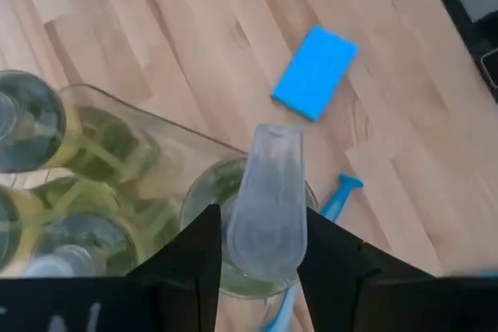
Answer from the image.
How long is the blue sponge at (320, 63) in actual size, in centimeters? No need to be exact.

Approx. 10 cm

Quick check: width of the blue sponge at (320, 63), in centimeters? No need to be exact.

Approx. 6 cm

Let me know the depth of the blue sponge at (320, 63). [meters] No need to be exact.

Approx. 0.36 m

